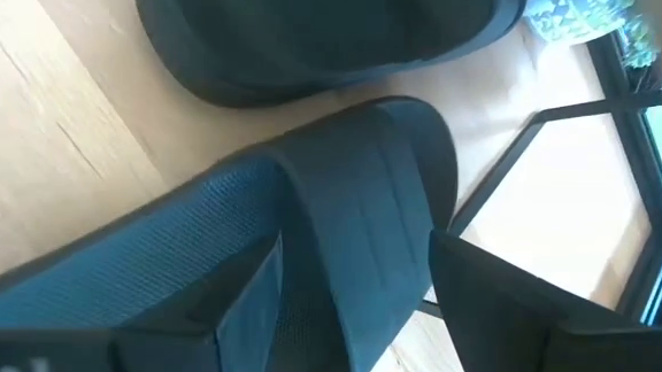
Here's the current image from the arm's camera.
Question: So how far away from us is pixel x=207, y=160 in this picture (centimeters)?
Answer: 15.6 centimeters

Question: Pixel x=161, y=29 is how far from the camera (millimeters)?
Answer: 132 millimeters

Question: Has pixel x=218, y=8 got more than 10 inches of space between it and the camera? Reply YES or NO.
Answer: NO

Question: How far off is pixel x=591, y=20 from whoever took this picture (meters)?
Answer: 0.252 meters

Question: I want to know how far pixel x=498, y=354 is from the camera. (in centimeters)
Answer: 7.2 centimeters

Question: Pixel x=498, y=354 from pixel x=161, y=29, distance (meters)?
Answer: 0.143 meters

